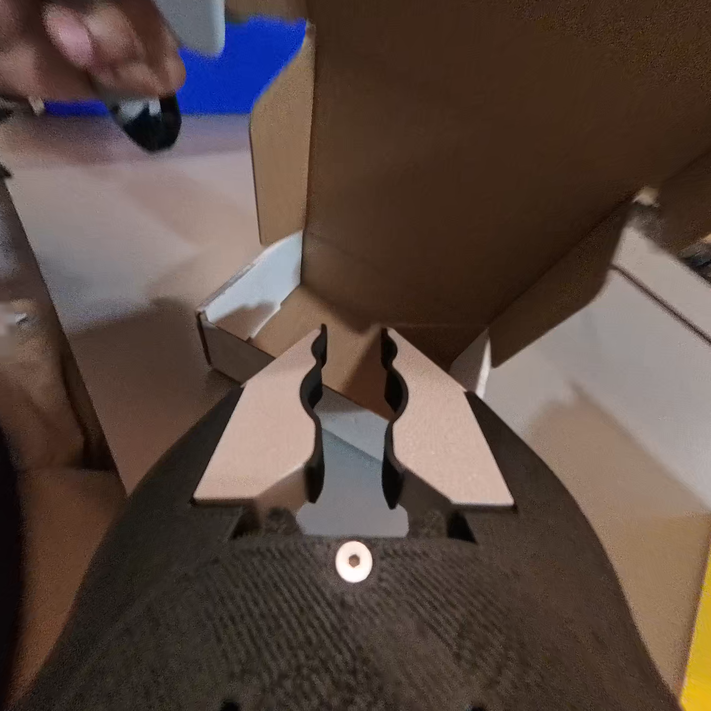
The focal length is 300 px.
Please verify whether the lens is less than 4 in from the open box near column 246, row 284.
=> No.
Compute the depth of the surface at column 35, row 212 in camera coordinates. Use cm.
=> 22.2 cm.
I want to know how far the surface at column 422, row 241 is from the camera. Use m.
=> 0.162 m.
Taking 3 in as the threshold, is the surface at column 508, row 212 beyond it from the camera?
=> Yes.
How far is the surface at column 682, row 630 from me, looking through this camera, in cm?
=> 18.3 cm.
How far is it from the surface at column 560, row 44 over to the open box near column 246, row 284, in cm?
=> 16.3 cm.
